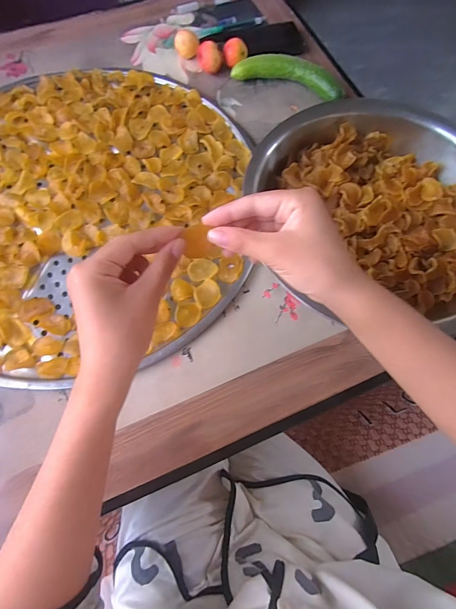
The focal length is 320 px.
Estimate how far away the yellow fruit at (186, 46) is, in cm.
54.8
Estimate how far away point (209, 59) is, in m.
0.516
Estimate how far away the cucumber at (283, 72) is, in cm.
52.6
